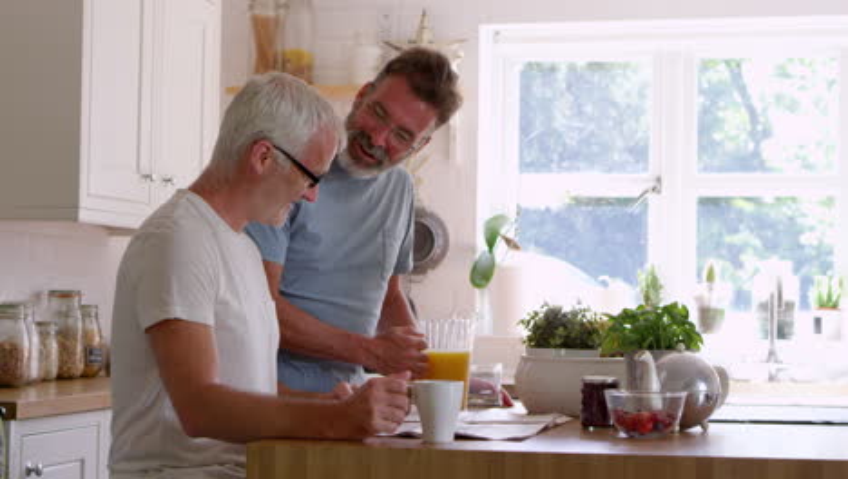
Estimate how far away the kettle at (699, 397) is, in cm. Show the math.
Opposite edges: (687, 351), (687, 429)
Real size ≈ 12.1 cm
Apparent size = 429 - 351 = 78 px
Focal length ≈ 1240 px
Depth = focal length * real size / apparent size = 1240 * 12.1 / 78 = 192.4 cm
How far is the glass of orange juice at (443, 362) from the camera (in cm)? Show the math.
Opposite edges: (462, 317), (462, 407)
Real size ≈ 28.5 cm
Apparent size = 407 - 317 = 90 px
Depth = focal length * real size / apparent size = 1240 * 28.5 / 90 = 392.7 cm
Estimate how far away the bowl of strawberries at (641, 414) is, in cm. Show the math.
Opposite edges: (607, 405), (684, 408)
Real size ≈ 11.1 cm
Apparent size = sqrt((684 - 607)^2 + (408 - 405)^2) = 77 px
Depth = focal length * real size / apparent size = 1240 * 11.1 / 77 = 178.8 cm
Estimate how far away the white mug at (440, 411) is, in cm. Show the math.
Opposite edges: (438, 380), (438, 443)
Real size ≈ 8.4 cm
Apparent size = 443 - 380 = 63 px
Depth = focal length * real size / apparent size = 1240 * 8.4 / 63 = 165.3 cm
